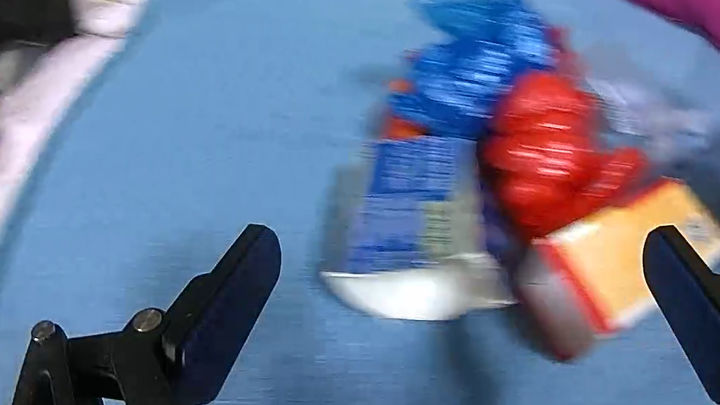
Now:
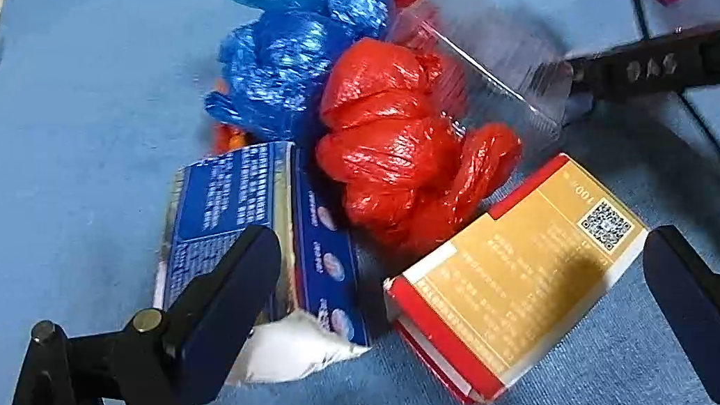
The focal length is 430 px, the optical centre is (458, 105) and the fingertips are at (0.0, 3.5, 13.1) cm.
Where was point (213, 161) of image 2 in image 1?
[396, 144]
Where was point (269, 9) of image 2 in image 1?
[460, 35]
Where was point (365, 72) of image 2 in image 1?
[540, 95]
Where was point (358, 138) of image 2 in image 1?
[527, 141]
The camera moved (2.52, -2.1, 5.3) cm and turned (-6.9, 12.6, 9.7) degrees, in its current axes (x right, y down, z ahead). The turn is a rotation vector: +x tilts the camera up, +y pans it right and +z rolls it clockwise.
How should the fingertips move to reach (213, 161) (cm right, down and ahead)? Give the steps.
Match in image 1: (396, 144)
Lens distortion: too large to triangulate
Depth by eye ≈ 16.1 cm
Right of the camera ≈ -10.4 cm
Down from the camera ≈ 2.4 cm
Offset = (right, down, depth) − fingertips = (-10.4, 2.4, 16.1) − (0.0, 3.5, 13.1) = (-10.4, -1.1, 3.0) cm
Is that point where the fingertips would close? no
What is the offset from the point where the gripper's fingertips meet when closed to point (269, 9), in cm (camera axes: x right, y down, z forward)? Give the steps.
Match in image 1: (460, 35)
Lens distortion: too large to triangulate
Depth by eye ≈ 18.6 cm
Right of the camera ≈ -8.9 cm
Down from the camera ≈ -4.6 cm
Offset = (right, down, depth) − fingertips = (-8.9, -4.6, 18.6) − (0.0, 3.5, 13.1) = (-8.9, -8.1, 5.5) cm
Is that point where the fingertips would close? no
